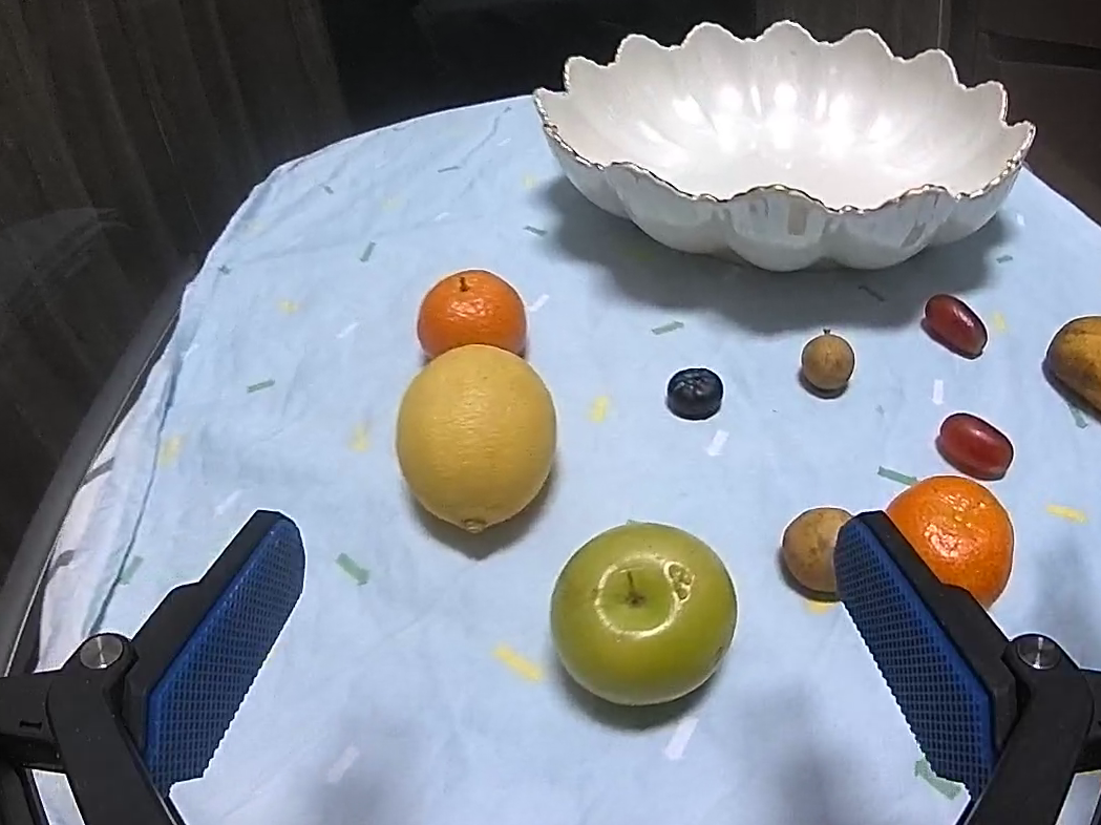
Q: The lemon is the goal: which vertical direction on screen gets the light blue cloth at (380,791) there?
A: up
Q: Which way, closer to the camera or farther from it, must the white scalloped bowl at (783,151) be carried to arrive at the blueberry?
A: closer
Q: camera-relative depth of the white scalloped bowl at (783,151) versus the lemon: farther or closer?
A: farther
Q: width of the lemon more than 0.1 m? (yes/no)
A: no
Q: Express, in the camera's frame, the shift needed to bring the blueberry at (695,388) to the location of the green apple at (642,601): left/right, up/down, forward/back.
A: 0.030 m to the left, 0.042 m down, 0.097 m back
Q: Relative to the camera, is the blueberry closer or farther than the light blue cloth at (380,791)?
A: farther
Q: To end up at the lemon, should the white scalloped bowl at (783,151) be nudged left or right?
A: left
